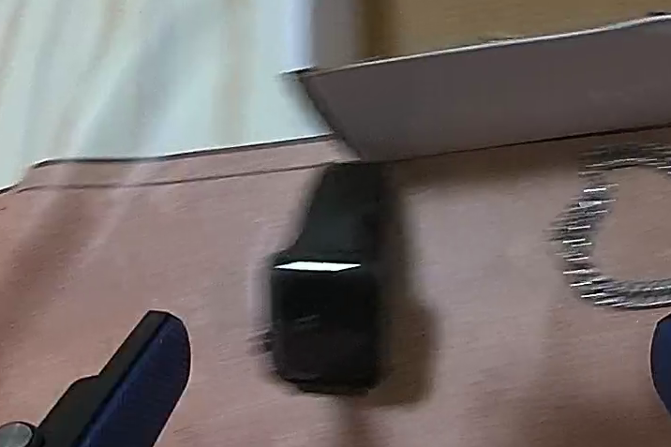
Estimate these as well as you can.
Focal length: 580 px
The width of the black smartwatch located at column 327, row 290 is 0.032 metres.
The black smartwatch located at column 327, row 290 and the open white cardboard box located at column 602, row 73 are 0.095 metres apart.
